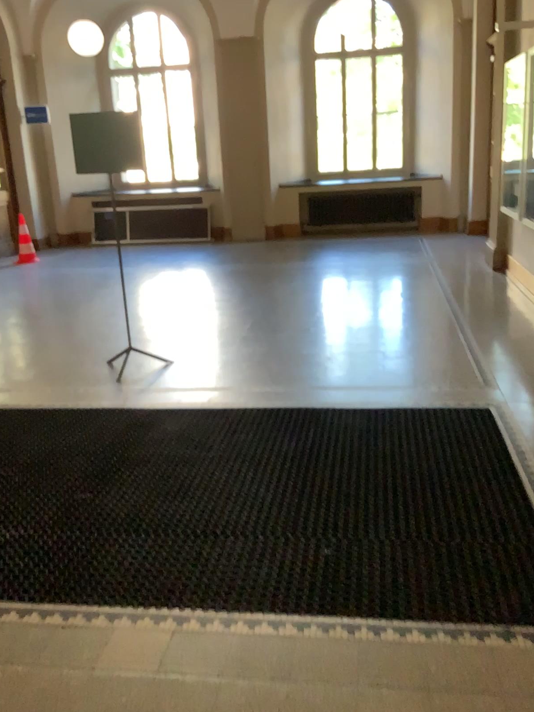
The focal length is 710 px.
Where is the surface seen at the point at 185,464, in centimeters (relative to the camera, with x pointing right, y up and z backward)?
(-41, -55, -359)

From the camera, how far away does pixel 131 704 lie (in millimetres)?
2024

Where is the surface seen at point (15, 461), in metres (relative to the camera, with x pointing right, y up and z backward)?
(-1.32, -0.55, -3.73)

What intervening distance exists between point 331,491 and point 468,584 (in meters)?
0.85

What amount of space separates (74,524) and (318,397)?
1.83 metres

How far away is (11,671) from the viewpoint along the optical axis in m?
2.18

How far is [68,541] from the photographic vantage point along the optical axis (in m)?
2.90

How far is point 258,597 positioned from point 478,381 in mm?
2576

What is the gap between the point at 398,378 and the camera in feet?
15.3

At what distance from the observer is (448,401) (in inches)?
168

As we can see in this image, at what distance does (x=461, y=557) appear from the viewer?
8.69ft

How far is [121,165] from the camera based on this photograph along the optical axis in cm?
493

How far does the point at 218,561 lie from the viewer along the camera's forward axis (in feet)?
8.89

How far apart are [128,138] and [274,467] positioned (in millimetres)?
2661

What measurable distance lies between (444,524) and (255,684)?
44.5 inches

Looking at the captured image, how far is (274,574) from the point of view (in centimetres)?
261

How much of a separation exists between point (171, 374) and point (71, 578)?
2.43 metres

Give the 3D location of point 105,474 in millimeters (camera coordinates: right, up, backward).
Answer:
(-797, -584, -3516)
